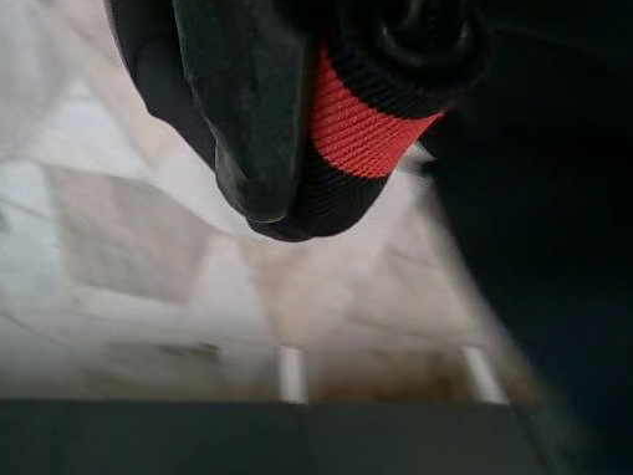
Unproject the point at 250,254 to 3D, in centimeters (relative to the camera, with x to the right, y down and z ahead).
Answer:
(-11.3, 2.8, 85.8)

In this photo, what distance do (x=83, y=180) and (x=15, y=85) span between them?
206 mm

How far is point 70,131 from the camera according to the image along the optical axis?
36.02 inches

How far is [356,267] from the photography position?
889 millimetres

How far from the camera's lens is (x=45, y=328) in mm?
890

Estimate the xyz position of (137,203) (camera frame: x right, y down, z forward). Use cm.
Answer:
(-31.2, -6.0, 86.0)

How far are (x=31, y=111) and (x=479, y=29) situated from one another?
1017 millimetres

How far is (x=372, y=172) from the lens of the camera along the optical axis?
6.4 centimetres

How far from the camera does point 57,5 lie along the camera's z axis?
0.750 meters

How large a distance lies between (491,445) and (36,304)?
0.819m

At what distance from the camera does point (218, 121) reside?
0.198 ft

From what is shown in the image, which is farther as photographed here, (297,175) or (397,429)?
(397,429)

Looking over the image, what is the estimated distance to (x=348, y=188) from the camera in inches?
2.61

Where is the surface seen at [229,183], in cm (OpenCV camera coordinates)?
(-1.2, -0.8, 7.1)

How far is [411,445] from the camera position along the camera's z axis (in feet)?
2.797

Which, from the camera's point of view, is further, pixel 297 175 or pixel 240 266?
pixel 240 266

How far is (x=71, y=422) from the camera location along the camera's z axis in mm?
816

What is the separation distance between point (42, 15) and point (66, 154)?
0.239 meters

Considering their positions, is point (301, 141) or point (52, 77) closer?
point (301, 141)

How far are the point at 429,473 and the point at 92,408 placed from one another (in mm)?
569

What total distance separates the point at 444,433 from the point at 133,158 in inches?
28.61
